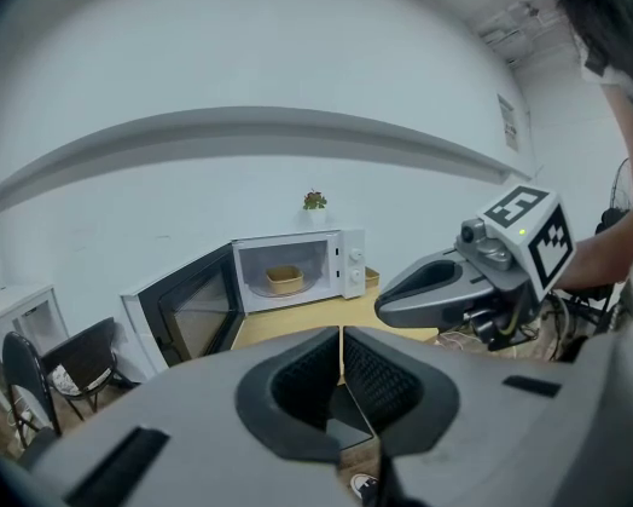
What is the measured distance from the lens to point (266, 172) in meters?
0.80

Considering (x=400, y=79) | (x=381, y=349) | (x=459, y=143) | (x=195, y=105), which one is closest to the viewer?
(x=381, y=349)

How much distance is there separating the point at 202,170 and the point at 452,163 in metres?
1.60

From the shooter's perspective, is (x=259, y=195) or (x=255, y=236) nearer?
(x=255, y=236)

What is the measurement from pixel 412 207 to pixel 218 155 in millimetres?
1117

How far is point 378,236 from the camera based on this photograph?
994 millimetres

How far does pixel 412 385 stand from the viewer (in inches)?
2.07

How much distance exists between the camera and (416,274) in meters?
0.18

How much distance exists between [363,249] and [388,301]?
45.8cm

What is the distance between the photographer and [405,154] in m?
0.94

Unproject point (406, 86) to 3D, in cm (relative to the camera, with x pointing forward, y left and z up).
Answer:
(69.4, -48.4, 92.8)

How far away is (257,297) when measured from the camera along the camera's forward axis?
1.990ft

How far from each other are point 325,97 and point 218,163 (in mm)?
576

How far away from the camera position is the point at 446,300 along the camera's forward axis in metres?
0.12

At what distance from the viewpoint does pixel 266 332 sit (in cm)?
51.2

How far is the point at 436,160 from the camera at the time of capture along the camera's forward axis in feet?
3.28

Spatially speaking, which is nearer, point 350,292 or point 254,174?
point 350,292

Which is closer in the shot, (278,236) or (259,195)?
(278,236)

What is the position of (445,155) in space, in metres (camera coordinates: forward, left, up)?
(1.010, -0.925, 0.700)

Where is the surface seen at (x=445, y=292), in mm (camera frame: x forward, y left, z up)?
(131, -107, -35)

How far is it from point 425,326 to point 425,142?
121.5cm

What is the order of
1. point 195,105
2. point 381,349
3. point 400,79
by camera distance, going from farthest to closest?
1. point 400,79
2. point 195,105
3. point 381,349

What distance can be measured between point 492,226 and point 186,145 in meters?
1.08
